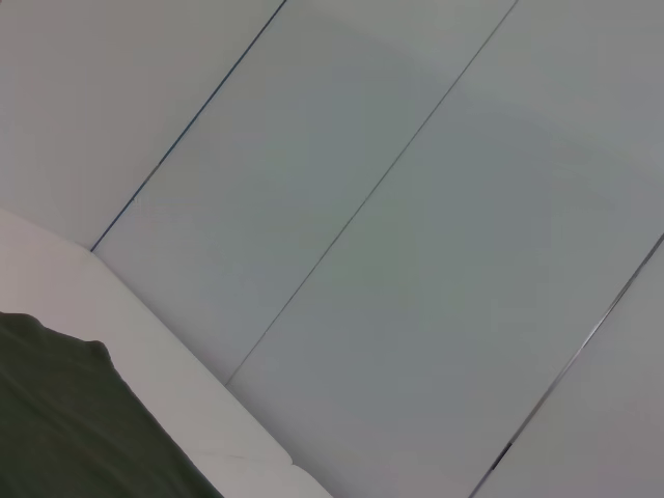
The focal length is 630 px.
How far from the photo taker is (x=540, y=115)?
38.24 inches

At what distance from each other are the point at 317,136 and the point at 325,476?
0.558 m

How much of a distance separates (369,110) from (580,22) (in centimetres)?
35.2

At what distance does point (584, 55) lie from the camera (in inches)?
38.42

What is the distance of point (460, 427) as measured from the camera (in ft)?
2.859

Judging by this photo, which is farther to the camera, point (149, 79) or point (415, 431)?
point (149, 79)

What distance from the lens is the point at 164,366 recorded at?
862 mm

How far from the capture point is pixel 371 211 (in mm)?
1023

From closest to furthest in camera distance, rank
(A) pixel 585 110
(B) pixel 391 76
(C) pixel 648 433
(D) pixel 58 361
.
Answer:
(D) pixel 58 361 < (C) pixel 648 433 < (A) pixel 585 110 < (B) pixel 391 76

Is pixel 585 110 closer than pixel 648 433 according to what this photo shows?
No

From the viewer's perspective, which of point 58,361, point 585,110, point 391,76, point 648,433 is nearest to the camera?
point 58,361

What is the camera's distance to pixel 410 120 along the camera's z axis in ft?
3.439

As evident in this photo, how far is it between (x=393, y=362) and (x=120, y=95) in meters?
0.630

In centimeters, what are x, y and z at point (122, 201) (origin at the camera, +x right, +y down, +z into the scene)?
(-37.7, -9.6, 118.5)

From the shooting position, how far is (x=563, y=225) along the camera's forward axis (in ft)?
2.975

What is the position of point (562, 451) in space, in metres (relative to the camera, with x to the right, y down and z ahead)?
(0.305, 0.255, 0.818)

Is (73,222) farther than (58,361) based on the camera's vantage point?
Yes

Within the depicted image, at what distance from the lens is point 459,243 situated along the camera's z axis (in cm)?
95.4

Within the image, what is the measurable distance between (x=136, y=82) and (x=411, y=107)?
46.5 centimetres

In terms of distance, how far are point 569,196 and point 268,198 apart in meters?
0.486

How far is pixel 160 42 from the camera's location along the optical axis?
42.16 inches

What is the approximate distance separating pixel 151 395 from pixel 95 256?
0.517 meters

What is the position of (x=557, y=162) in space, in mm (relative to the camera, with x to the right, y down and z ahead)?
(343, -134, 939)
